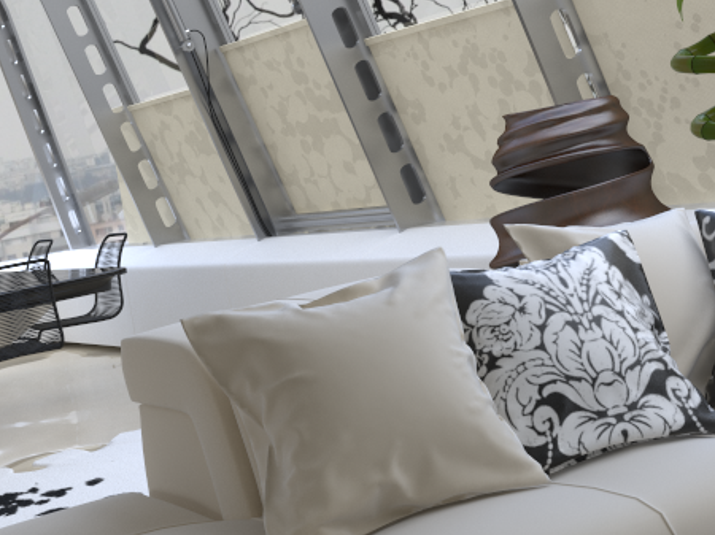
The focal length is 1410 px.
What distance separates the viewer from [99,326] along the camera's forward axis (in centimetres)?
1037

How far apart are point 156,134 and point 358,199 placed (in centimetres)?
221

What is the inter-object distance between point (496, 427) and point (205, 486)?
76cm

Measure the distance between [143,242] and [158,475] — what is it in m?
7.36

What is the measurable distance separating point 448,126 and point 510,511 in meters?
4.42

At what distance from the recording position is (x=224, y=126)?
850 cm

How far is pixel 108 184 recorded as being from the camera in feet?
35.7

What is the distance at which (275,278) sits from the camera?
7986 mm

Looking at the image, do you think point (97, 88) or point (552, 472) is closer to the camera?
point (552, 472)

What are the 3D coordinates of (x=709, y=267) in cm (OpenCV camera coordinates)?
(86, 0, 351)

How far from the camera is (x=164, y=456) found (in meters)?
3.41

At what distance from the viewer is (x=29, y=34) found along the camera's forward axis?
10711mm

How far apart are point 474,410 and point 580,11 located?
3.39m

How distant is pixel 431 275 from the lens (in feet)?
9.96

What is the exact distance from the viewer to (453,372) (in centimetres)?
287

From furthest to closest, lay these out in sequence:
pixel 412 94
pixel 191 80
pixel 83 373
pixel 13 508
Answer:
pixel 83 373, pixel 191 80, pixel 412 94, pixel 13 508

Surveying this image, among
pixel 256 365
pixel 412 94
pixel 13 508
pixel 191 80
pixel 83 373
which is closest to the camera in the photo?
pixel 256 365

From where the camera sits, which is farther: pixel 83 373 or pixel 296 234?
pixel 83 373

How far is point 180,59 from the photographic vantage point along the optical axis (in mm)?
8341

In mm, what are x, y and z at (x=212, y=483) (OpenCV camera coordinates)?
(-329, 485, 3218)

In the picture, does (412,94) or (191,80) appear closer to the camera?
(412,94)

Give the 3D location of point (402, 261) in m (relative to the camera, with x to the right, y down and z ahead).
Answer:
(0.22, -0.03, 6.89)

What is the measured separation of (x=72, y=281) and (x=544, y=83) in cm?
273
